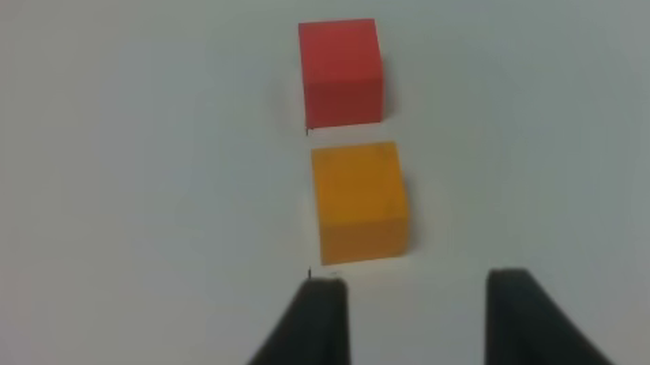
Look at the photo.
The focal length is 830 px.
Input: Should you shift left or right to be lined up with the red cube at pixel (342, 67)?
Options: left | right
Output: left
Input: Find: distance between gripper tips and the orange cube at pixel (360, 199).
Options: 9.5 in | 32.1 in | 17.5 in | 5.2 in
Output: 9.5 in
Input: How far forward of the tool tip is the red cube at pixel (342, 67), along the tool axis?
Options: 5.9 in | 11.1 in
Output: 11.1 in
